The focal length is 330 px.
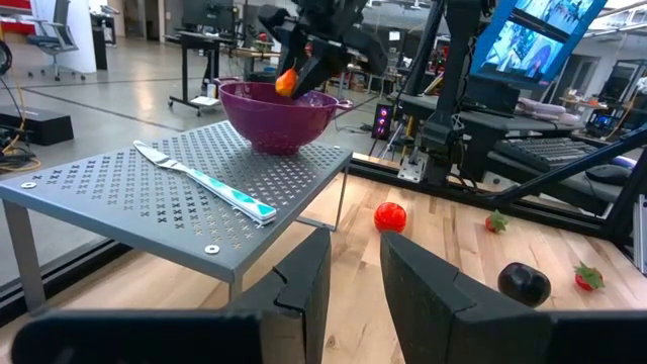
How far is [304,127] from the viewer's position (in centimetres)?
41.1

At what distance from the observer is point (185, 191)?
0.30 m

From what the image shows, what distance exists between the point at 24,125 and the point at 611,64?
225.42 inches

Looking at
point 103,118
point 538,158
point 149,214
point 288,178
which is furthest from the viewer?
point 103,118

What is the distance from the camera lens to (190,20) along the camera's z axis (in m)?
3.59

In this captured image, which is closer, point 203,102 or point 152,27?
point 203,102

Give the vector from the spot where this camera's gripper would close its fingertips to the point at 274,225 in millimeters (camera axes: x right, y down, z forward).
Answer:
(-53, 15, 164)

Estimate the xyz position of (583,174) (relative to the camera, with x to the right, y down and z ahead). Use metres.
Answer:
(0.694, -0.029, 0.873)

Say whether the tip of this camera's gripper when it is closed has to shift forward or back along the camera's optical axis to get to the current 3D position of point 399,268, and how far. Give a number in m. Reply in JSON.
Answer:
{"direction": "back", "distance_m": 0.024}

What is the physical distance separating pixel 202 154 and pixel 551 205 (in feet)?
2.58

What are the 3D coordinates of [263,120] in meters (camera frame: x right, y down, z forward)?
(-0.075, -0.077, 0.392)

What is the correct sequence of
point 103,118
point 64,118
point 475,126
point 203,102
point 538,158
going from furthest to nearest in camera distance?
point 203,102 > point 103,118 > point 64,118 > point 475,126 > point 538,158

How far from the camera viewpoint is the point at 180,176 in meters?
0.33

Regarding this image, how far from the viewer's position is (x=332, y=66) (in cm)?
40.5

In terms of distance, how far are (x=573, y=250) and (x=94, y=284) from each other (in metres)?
0.78

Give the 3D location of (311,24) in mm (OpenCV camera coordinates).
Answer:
(-17, -190, 386)

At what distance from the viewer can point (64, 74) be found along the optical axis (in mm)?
3853

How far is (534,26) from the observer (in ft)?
3.66

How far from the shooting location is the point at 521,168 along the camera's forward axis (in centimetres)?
91.2

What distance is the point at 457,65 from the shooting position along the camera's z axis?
24.68 inches

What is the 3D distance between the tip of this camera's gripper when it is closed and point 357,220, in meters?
0.50

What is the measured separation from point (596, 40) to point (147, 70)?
18.573ft

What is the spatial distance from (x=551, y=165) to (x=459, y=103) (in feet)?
1.27

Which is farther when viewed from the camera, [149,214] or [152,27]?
[152,27]

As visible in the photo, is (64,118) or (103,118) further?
(103,118)

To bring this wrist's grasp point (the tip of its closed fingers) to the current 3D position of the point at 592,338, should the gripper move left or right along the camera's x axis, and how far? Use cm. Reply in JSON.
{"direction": "right", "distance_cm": 1.9}

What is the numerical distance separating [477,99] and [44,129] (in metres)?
2.76
